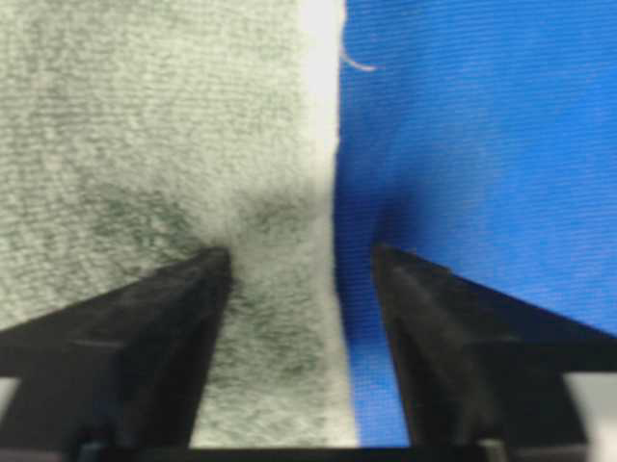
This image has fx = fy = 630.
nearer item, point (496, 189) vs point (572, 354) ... point (572, 354)
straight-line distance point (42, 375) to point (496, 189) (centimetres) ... 12
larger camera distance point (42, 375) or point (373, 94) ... point (373, 94)
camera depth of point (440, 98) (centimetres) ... 16
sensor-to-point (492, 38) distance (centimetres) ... 16
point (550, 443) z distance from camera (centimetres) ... 8
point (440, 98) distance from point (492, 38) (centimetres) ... 2
